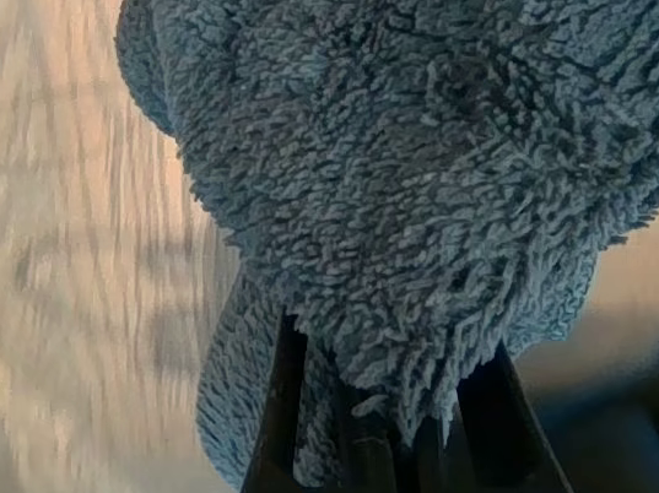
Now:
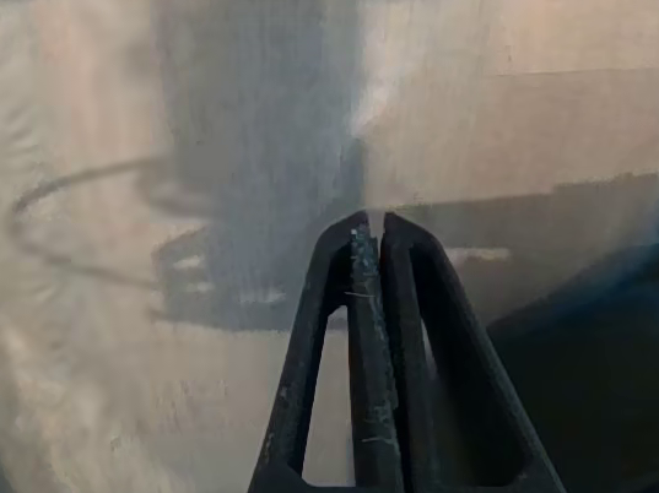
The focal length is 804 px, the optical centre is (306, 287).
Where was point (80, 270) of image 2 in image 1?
[70, 318]
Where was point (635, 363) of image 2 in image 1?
out of view
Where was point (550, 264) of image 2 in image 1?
[539, 366]
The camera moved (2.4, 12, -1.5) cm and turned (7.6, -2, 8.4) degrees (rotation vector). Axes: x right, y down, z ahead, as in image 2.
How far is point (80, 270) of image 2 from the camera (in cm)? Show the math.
Match in image 1: (70, 318)
Lens distortion: small
Without the rotation = (70, 318) rotated by (-7.6, 2, -8.4) degrees = (111, 457)
Disparity in y = 457 − 270 = 187 px
Pixels from centre = 457 − 287 = 170 px
Depth = (focal length × move down − pixels from centre × move ahead) / disparity = (804 × 12 − 170 × (-1.5)) / 187 = (9648 − (-255)) / 187 = 9903 / 187 = 53.0 cm
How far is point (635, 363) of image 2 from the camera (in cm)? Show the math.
Match in image 1: out of view, so can't triangulate
Depth by eye ≈ 44.8 cm
